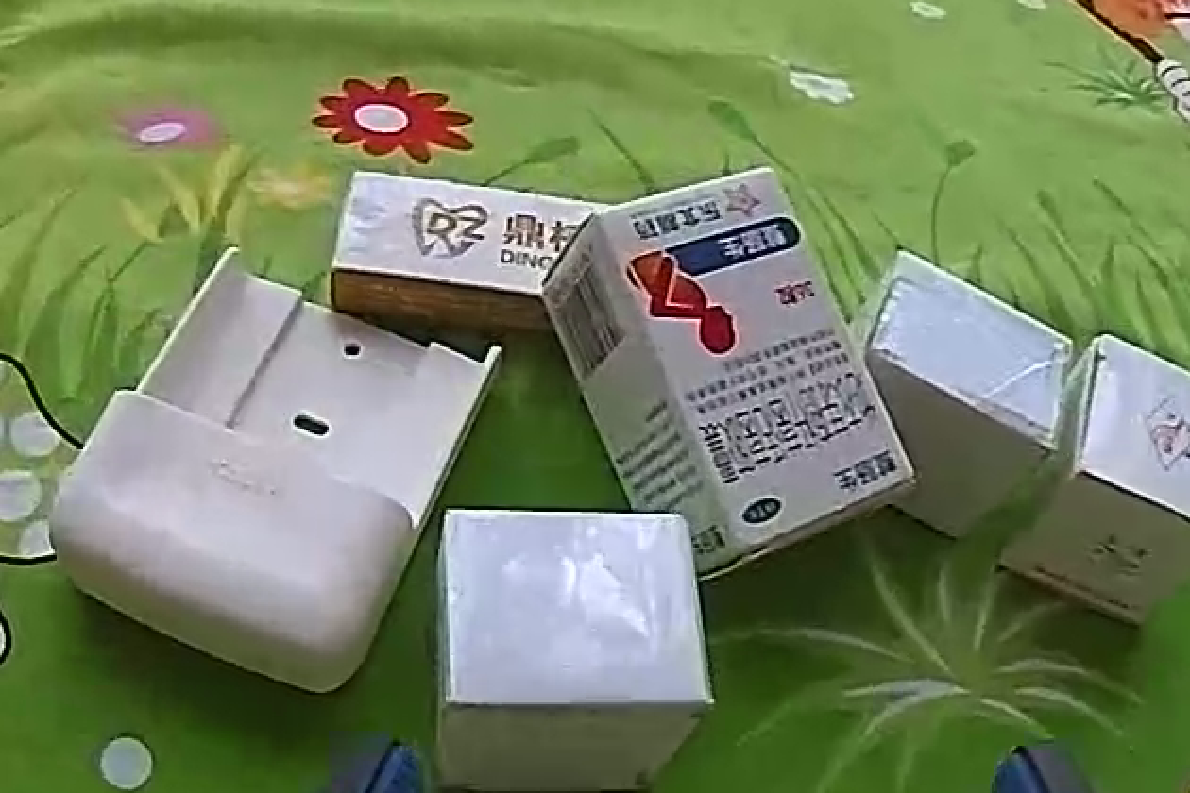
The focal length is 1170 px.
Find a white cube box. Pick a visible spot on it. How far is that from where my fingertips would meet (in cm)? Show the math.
Where the fingertips would meet: pixel (698, 753), depth ≈ 13.1 cm
White cube box: pixel (569, 614), depth ≈ 17.4 cm
Ahead = object depth - fingertip depth = 17.4 - 13.1 = 4.3 cm
Right of the fingertips ≈ -2.0 cm
Down from the fingertips ≈ -1.0 cm
Distance = √(ahead² + right² + down²) = √(4.3² + (-2.0)² + (-1.0)²) = 4.8 cm
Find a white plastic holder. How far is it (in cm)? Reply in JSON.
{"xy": [244, 503], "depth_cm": 19.0}
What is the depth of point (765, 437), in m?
0.205
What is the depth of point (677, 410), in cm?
20.1
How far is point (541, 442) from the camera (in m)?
0.242
